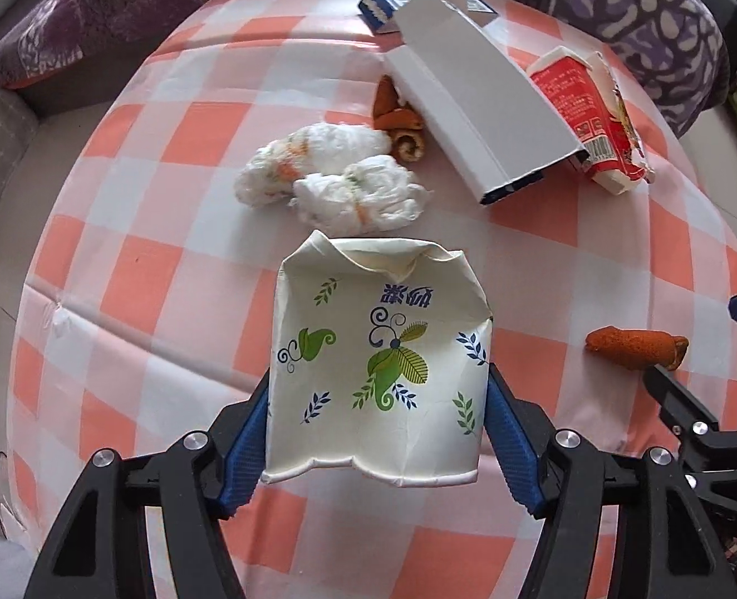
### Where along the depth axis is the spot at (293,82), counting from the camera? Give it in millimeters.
202mm.

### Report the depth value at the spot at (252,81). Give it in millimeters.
205mm.

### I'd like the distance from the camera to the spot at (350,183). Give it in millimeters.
154mm.

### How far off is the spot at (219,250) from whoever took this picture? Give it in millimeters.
181mm.

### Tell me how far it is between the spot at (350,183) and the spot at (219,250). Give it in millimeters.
85mm.

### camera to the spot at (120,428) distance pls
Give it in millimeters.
162mm.

